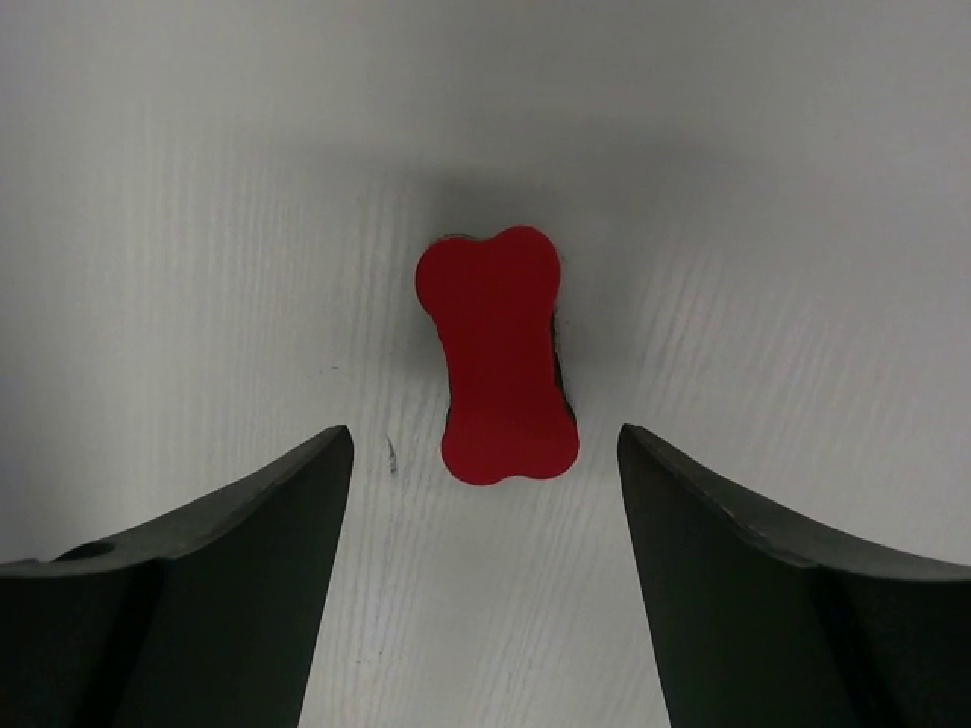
> Estimate how much forward motion is left before the fingertips draw even with the small red bone-shaped eraser. Don't guess: give 'absent' if it isn't shown.
Roughly 0.026 metres
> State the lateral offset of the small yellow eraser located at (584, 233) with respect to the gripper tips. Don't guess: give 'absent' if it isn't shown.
absent
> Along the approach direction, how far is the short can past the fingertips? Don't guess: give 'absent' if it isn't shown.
absent
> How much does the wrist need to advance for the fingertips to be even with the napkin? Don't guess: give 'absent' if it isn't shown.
absent
